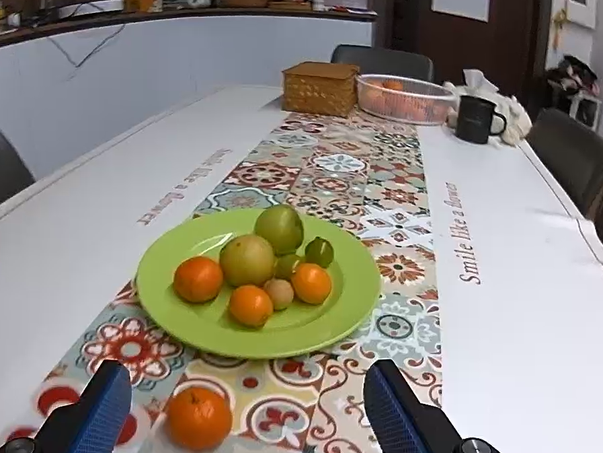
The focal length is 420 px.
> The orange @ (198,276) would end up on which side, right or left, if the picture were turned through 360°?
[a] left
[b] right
[a]
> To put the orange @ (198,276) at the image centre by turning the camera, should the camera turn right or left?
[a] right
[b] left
[b]
